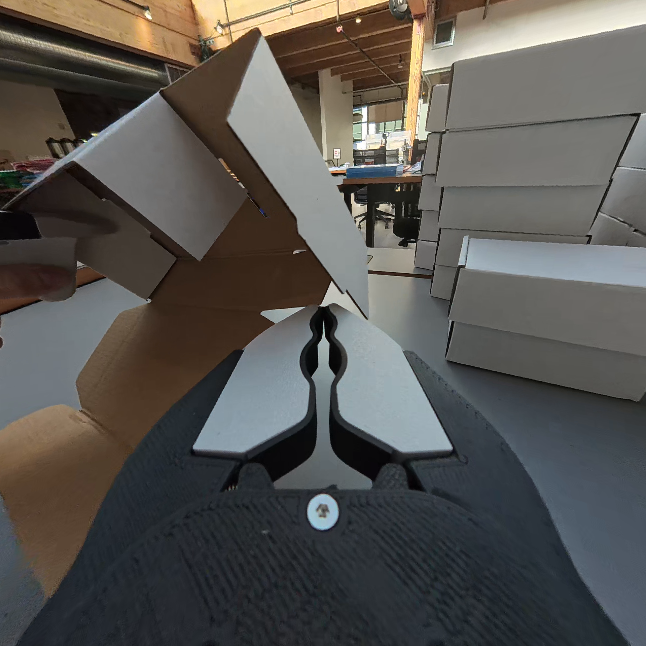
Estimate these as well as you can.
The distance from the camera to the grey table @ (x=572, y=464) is 190 mm.
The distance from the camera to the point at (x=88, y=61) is 4687 mm.
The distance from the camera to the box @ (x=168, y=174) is 100 mm.
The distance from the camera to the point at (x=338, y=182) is 1755 mm.
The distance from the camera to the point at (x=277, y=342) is 100 mm.
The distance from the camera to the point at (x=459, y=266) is 232 mm.
